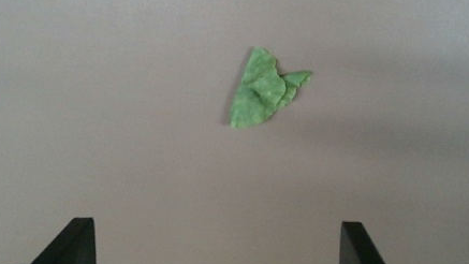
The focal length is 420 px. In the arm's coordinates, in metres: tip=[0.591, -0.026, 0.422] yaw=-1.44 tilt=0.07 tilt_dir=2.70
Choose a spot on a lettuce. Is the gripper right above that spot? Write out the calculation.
Lettuce: pixel (263, 89)
Where the gripper would land: (248, 87)
Offset right in the picture ≈ 0.020 m
Offset up in the picture ≈ -0.003 m
Picture right, in the arm's axes = (cos(yaw), sin(yaw)) = (cos(-1.44), sin(-1.44)) = (0.130, -0.991)
Picture up, in the arm's axes = (-sin(yaw), cos(yaw)) = (0.991, 0.130)
Move = offset right × picture right + offset up × picture up = 0.020 × (0.130, -0.991) + (-0.003) × (0.991, 0.130) = (0.000, -0.020) m
Target = tip + move = (0.591, -0.026) + (0.000, -0.020) = (0.591, -0.046) m
Distance to move = √(0.000² + (-0.020)²) = 0.02000 m
Lined up (within 0.02 m)? 0.02000 ≥ 0.02, so no
